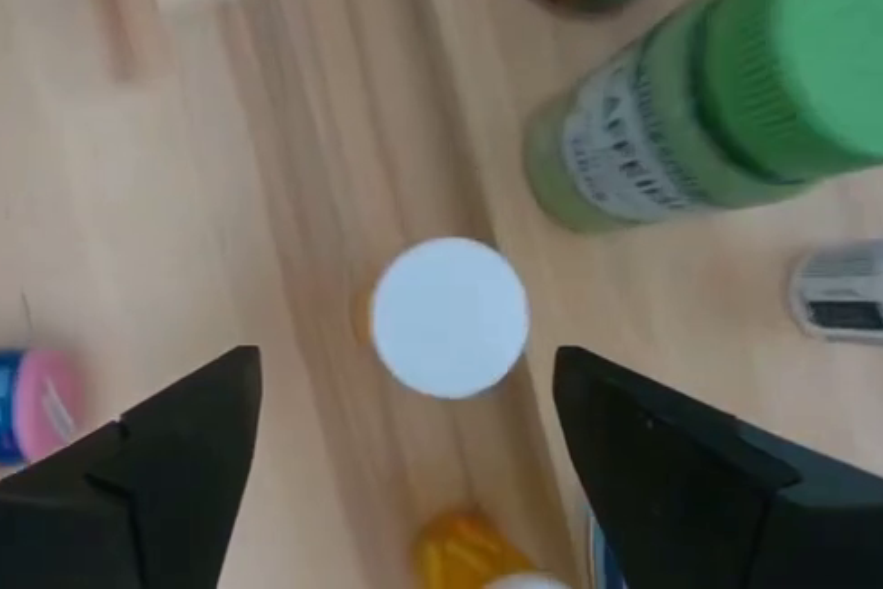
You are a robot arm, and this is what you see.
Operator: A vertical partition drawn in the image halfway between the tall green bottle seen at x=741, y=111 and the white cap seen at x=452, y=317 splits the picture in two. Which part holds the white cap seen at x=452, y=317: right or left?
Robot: left
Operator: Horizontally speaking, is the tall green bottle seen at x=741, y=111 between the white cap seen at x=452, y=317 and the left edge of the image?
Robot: no
